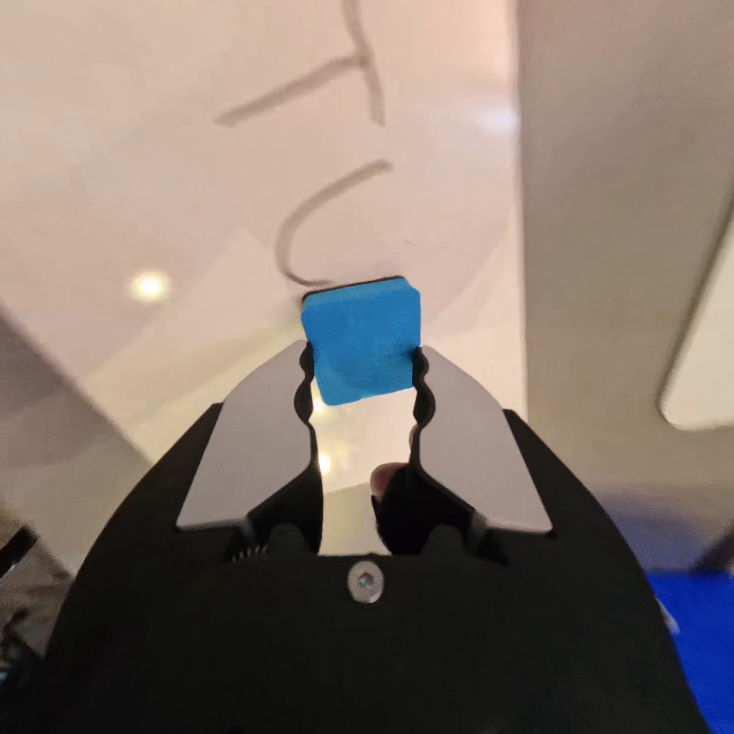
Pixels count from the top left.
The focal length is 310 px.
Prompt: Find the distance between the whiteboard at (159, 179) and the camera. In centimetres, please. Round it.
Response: About 12 cm.

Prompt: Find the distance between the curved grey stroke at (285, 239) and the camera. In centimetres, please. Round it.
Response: About 13 cm.

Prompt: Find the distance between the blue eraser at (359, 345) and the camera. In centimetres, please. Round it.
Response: About 13 cm.

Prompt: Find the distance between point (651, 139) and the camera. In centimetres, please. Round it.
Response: About 12 cm.

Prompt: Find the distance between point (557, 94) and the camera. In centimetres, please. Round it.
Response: About 11 cm.

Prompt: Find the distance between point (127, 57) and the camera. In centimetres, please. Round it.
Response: About 10 cm.

